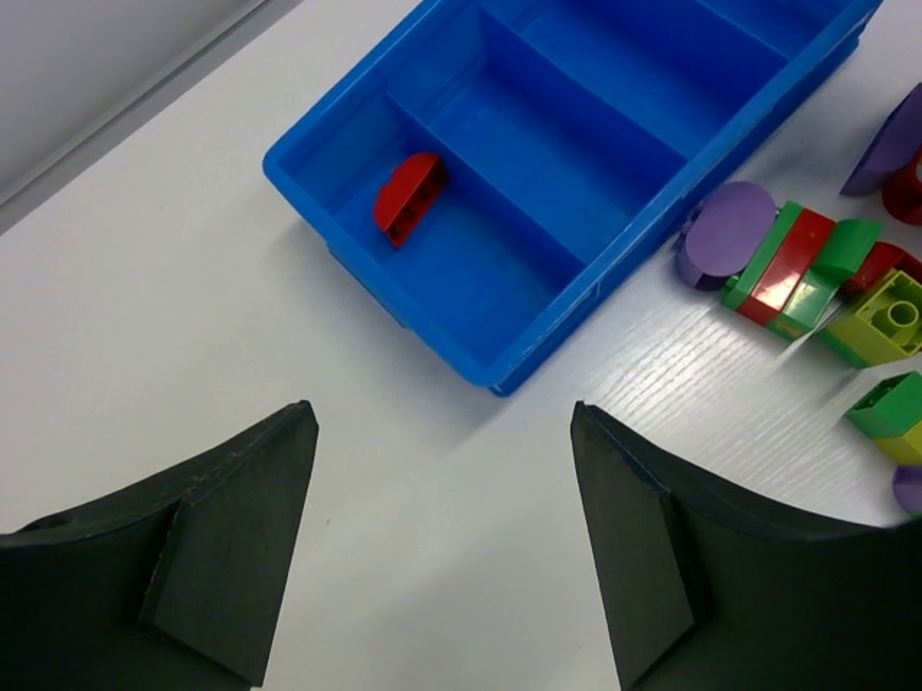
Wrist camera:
Question: Straight-line from the fingertips, is the green brick located at (x=814, y=294) further than 500 mm away?
(A) Yes (B) No
Answer: (B) No

Question: Toward the yellow-green lego located at (x=882, y=327): must the green lego located at (x=738, y=288) shift left or right in the frame?
(A) right (B) left
Answer: (A) right

Question: Along the gripper's pointing axis, does a displacement of 81 mm leave the fingertips short of the plane level with the yellow-green lego located at (x=882, y=327)?
(A) No (B) Yes
Answer: (B) Yes

